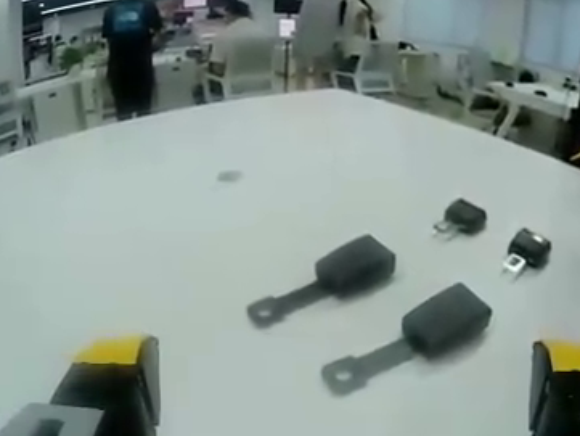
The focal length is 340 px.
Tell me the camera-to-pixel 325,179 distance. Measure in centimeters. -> roughly 56.6cm
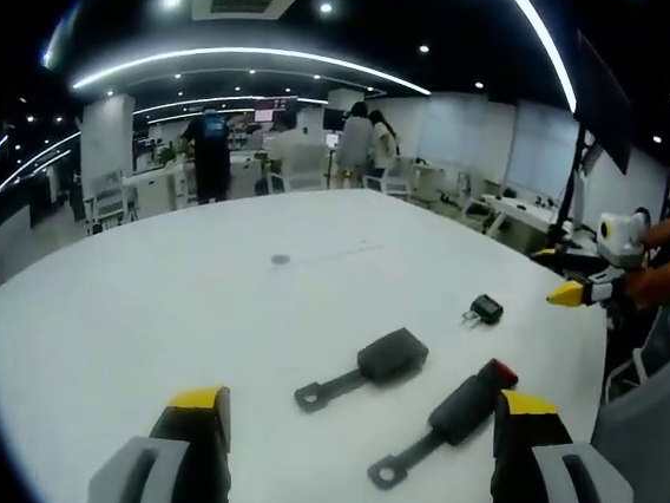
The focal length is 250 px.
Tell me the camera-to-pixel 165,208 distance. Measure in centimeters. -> roughly 270.3cm
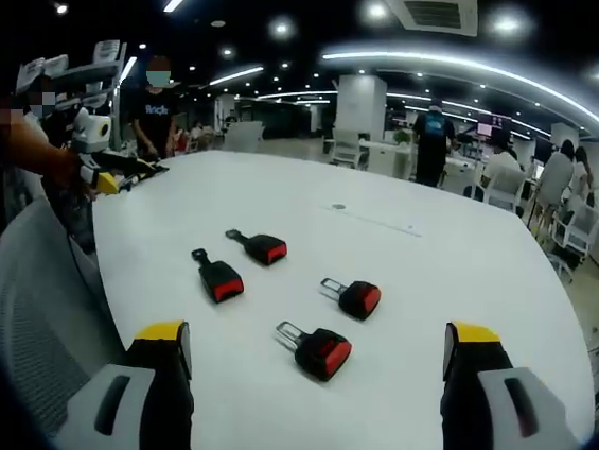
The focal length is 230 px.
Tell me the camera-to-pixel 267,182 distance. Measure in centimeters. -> roughly 94.0cm
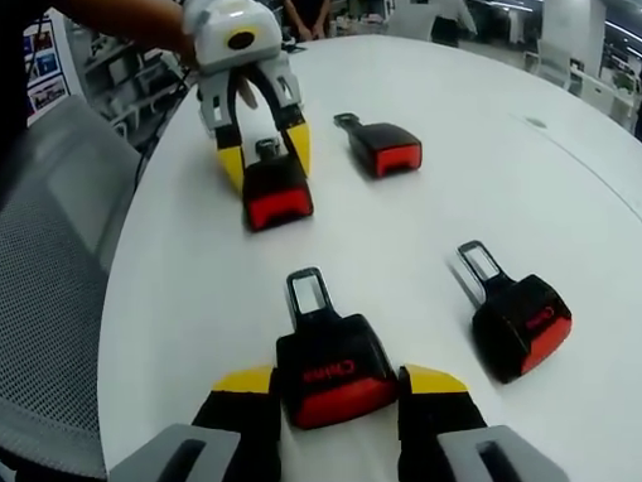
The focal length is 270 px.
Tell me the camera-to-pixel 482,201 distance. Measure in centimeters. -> roughly 19.7cm
